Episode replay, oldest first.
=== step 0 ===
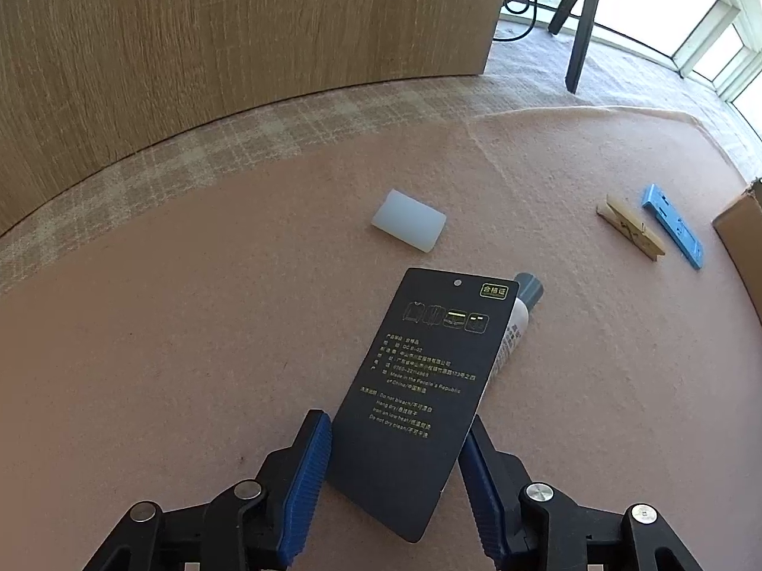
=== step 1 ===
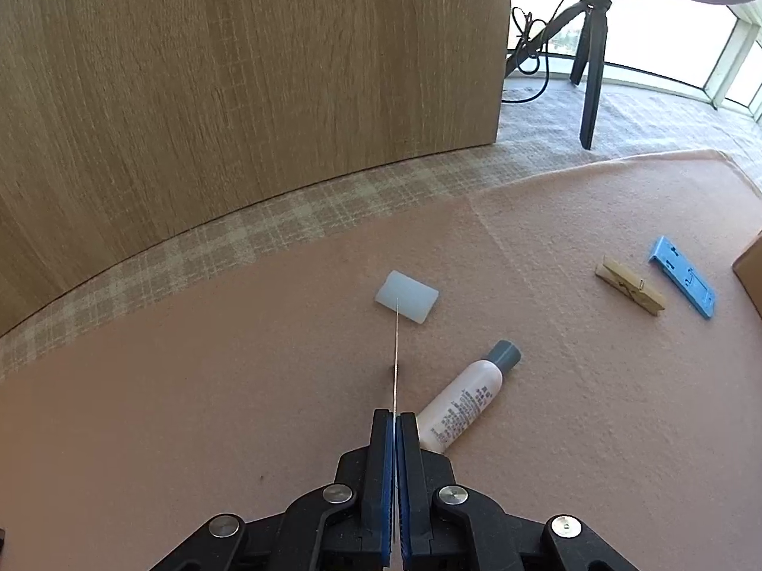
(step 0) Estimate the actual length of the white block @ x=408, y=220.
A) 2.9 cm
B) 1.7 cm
A)
